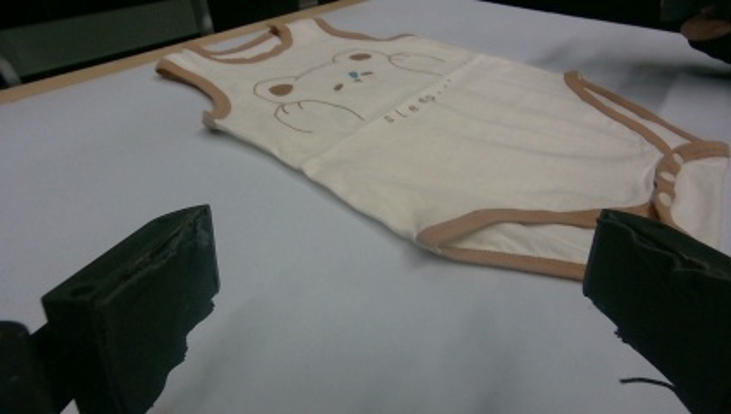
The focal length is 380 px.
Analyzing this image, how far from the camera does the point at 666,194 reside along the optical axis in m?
0.217

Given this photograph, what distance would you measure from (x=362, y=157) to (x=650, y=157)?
195mm

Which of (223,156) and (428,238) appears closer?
(428,238)

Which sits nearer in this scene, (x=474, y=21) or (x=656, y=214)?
(x=656, y=214)

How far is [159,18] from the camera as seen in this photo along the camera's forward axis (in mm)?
1636

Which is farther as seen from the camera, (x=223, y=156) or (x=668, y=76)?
(x=668, y=76)

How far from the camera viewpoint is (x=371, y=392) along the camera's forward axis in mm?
137

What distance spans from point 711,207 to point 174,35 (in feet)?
6.613

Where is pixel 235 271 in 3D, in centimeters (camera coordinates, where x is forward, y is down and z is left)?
(17.9, 3.1, 6.2)

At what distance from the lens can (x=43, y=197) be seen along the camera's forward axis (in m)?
0.219

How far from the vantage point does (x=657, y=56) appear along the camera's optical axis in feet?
1.358

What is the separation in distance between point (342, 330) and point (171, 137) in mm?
203

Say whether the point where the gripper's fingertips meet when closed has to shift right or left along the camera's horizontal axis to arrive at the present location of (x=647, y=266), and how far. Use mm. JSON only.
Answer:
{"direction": "right", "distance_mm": 43}

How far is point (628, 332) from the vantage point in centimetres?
7.5

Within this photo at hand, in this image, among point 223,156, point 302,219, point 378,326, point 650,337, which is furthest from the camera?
point 223,156

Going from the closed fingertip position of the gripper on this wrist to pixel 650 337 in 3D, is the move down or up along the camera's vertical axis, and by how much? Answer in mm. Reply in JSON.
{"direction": "down", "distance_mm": 17}

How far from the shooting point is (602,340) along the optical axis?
0.503 feet

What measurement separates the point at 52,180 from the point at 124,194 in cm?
5.3

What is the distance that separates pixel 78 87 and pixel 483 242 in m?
0.378

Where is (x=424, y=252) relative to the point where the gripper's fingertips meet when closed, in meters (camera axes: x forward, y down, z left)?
(0.075, 0.015, -0.020)

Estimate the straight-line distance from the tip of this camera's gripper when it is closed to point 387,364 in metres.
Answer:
0.062

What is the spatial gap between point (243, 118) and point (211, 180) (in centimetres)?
7.9

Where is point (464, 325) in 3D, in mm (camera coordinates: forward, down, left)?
(158, 50, -42)

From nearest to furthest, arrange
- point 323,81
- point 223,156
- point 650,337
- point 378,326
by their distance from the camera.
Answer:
point 650,337
point 378,326
point 223,156
point 323,81

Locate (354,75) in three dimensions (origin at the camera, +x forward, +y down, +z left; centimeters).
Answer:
(36.1, -12.8, 1.1)

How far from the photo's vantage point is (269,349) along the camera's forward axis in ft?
0.488

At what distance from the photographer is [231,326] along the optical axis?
0.156 meters
